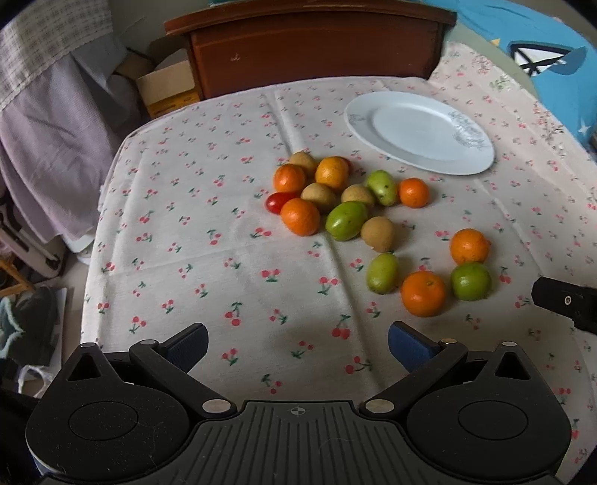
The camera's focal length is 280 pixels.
- How much is the distance from the white plate at pixel column 422, row 134 to the small red tomato at pixel column 278, row 202?
- About 21.9 centimetres
- Depth comparison between the small red tomato and the round green fruit at pixel column 470, row 279: which is farther?
- The small red tomato
- How do the cherry-print tablecloth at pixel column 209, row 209 and the oval green fruit at pixel column 382, row 273 compare, which is closer to the camera?
- The oval green fruit
- The dark wooden headboard — depth?
- About 35.8 centimetres
- Compute the depth of the white plate in camera coordinates.
- About 30.7 centimetres
